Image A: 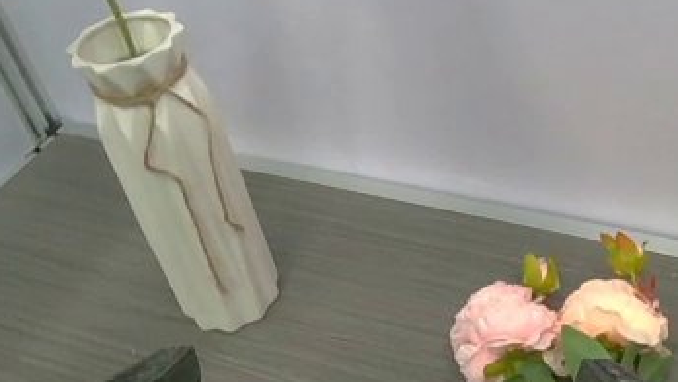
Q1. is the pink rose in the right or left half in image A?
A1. right

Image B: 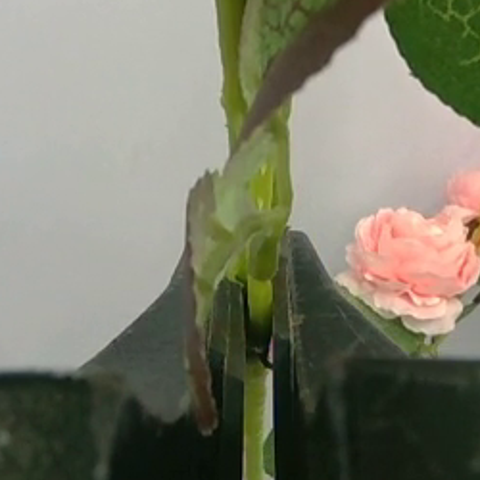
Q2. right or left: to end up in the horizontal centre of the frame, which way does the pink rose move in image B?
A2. left

